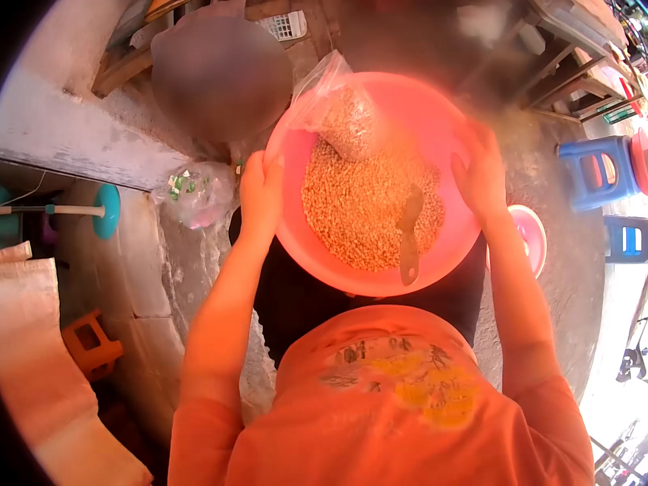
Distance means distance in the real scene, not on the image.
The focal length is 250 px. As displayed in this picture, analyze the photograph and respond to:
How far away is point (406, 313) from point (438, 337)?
62 millimetres

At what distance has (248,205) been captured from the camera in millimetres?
293

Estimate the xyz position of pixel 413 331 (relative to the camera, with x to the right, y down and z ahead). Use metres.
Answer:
(0.124, 0.126, 0.322)

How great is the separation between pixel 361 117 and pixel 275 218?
177mm

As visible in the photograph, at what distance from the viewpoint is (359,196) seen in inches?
14.16

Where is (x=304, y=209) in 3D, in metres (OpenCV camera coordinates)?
(-0.031, -0.054, 0.398)

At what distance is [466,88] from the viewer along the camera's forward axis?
2.646 ft

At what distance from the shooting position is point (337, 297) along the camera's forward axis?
423 mm

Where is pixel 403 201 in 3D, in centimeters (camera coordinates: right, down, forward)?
(12.5, -6.5, 37.4)

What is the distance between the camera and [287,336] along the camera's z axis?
1.396 feet

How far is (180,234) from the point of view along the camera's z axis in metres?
0.813

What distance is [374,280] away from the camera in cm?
34.9

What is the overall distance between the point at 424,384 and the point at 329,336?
0.175 metres

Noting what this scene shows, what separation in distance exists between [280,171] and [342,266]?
159mm

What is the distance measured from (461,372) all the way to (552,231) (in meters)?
1.068

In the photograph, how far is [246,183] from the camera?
0.296 metres

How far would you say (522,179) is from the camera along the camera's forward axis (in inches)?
30.41
